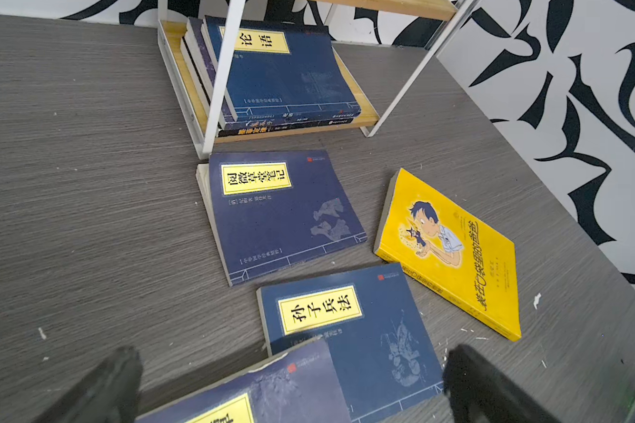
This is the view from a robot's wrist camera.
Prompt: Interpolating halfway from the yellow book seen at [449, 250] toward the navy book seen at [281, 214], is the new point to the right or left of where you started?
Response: Left

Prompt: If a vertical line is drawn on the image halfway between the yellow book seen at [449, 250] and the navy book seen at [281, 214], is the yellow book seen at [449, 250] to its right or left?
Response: Right

